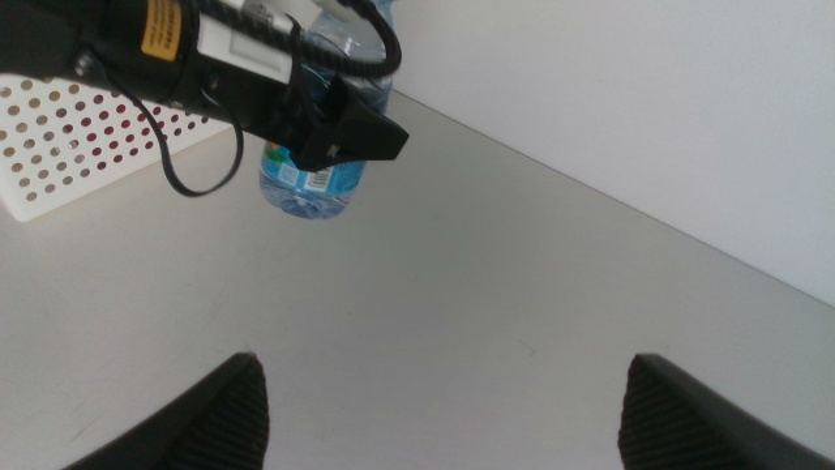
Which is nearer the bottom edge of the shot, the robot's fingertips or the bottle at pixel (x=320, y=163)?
the robot's fingertips
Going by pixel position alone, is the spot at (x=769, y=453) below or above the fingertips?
below
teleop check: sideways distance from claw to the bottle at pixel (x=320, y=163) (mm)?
left 60 mm
